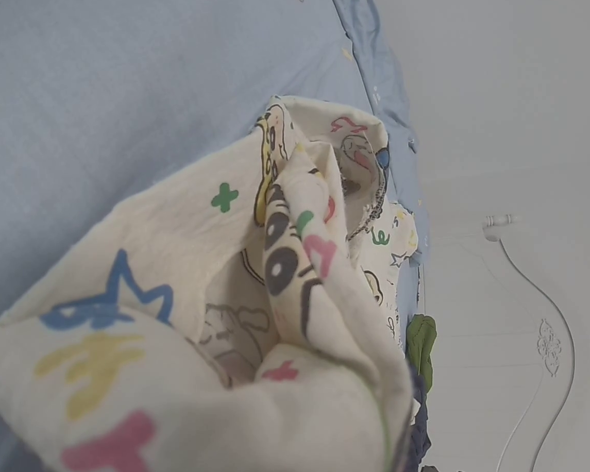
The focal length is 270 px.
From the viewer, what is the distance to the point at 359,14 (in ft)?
1.470

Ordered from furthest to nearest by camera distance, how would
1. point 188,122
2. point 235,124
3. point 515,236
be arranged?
point 515,236 > point 235,124 > point 188,122

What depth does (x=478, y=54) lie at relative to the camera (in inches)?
44.34

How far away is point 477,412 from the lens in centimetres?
73.5

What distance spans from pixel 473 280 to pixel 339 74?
1178 millimetres

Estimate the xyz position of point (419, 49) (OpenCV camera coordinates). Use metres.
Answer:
(0.694, -1.008, 1.223)

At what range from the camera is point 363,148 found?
167 millimetres

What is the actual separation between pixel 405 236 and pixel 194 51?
28.7cm

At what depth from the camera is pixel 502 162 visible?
1513mm

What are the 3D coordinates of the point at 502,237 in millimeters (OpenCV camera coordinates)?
(1054, 2, 1181)

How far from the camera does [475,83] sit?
49.07 inches

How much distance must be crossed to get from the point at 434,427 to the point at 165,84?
3.739 ft

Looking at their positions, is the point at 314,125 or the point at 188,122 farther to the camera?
the point at 314,125

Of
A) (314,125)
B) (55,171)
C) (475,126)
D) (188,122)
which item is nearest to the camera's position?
(55,171)

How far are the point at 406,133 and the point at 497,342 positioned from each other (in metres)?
0.871

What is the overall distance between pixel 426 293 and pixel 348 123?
1207 mm

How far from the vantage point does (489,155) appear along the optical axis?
1521 millimetres

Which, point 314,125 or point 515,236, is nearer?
point 314,125

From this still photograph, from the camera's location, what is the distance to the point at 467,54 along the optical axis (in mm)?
1152

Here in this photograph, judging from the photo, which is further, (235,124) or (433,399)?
(433,399)

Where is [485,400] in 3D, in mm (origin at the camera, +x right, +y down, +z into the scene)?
(694, 573, 751)

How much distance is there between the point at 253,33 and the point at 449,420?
114.5 cm

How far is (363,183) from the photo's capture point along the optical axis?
0.583 ft
